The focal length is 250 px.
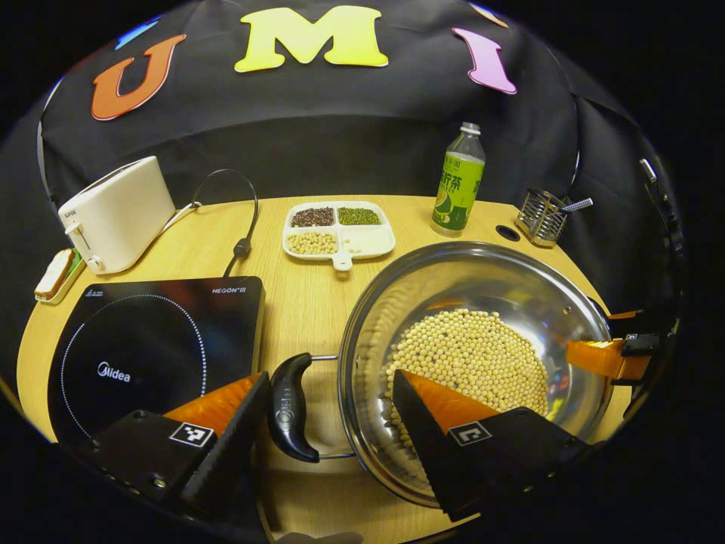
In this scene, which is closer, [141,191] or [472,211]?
[141,191]

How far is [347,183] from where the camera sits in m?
0.536

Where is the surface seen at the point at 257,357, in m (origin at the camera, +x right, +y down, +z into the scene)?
(-0.077, 0.073, 0.158)

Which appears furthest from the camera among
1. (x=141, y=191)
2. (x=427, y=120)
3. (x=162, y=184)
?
(x=427, y=120)

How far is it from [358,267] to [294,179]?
342 millimetres

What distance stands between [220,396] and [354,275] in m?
0.215

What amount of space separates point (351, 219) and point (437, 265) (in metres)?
0.193

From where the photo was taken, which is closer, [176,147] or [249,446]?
[249,446]

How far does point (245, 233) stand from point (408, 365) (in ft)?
1.029

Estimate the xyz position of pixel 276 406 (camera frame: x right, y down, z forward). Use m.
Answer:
(-0.046, 0.085, 0.109)

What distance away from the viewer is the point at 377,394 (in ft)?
0.546

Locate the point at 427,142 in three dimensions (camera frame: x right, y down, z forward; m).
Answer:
(0.162, -0.345, 0.482)

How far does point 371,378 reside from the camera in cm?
16.9

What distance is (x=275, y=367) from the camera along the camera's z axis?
0.619 feet

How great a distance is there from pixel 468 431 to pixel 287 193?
1.884 ft

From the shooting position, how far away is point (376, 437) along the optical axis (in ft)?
0.450

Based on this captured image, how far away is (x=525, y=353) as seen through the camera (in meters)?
0.201

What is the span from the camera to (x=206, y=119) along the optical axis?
0.336 metres

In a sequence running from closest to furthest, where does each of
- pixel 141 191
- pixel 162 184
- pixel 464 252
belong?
pixel 464 252
pixel 141 191
pixel 162 184

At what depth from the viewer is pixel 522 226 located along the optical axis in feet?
1.331

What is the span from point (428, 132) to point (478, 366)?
54.0cm

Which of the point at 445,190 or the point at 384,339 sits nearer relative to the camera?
the point at 384,339

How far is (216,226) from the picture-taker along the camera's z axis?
355mm
